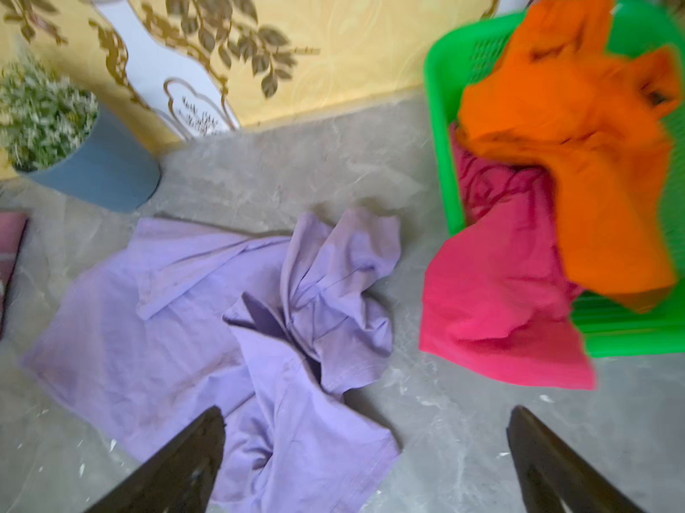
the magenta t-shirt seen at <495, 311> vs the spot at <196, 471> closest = spot at <196, 471>
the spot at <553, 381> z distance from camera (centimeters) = 20.2
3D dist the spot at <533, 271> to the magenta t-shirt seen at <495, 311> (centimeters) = 7.1
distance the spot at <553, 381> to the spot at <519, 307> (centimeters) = 5.6
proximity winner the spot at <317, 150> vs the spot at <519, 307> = spot at <519, 307>
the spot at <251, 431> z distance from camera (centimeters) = 33.6
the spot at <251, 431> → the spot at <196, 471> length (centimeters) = 28.6
